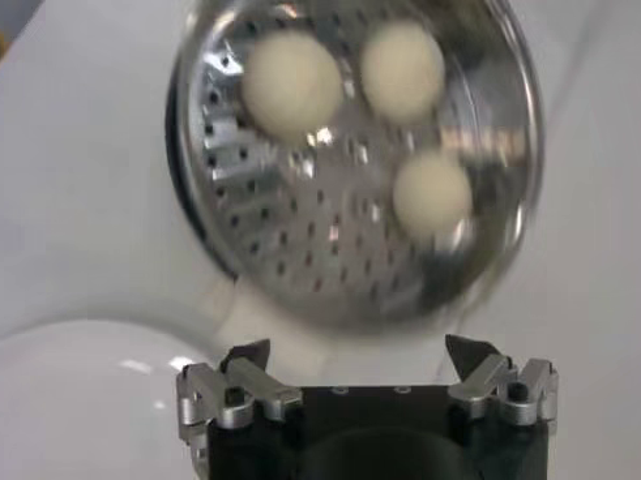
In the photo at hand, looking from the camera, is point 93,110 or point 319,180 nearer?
point 319,180

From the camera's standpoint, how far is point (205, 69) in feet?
1.00

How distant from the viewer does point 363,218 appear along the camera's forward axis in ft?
1.22

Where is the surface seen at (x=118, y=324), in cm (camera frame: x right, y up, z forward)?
(-18.8, -7.9, 40.7)

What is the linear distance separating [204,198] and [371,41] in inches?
7.55

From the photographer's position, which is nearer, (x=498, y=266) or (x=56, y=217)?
(x=498, y=266)

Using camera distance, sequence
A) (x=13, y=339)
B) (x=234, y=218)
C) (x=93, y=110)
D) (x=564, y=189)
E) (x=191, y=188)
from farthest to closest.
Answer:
1. (x=564, y=189)
2. (x=93, y=110)
3. (x=13, y=339)
4. (x=234, y=218)
5. (x=191, y=188)

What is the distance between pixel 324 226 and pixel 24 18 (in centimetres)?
82.3

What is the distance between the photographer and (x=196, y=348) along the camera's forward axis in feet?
1.44

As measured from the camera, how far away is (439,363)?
22.96 inches

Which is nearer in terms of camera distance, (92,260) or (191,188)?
(191,188)

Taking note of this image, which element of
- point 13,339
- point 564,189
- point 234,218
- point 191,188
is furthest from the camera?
point 564,189

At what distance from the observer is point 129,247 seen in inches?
17.14

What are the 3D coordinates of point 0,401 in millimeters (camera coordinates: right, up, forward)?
(-284, -144, 391)

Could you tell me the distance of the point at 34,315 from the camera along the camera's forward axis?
1.333 ft

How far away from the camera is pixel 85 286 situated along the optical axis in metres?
0.42

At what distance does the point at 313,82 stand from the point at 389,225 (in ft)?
0.45

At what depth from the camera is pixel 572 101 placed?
659mm

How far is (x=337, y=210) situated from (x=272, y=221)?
58 mm

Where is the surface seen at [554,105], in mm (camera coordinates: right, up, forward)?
(363, 210, 650)

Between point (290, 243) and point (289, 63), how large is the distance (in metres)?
0.14

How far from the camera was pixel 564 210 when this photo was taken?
2.050 ft

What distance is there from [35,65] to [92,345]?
0.854ft
